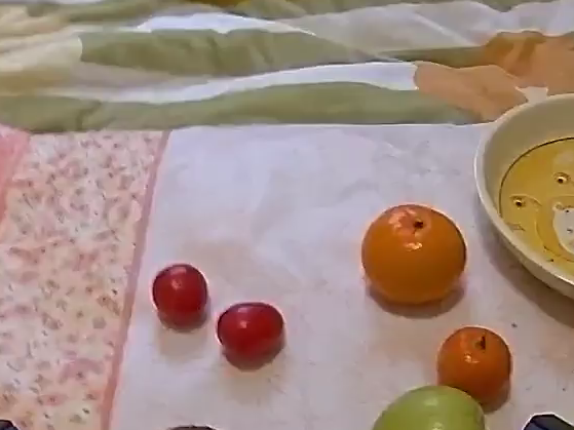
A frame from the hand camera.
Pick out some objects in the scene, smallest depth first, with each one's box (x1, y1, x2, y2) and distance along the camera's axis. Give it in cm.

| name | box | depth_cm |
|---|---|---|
| orange fruit | [437, 326, 511, 406] | 36.4 |
| red cherry tomato | [217, 302, 284, 365] | 39.5 |
| orange fruit | [361, 204, 466, 306] | 40.4 |
| red cherry tomato | [151, 264, 208, 327] | 41.7 |

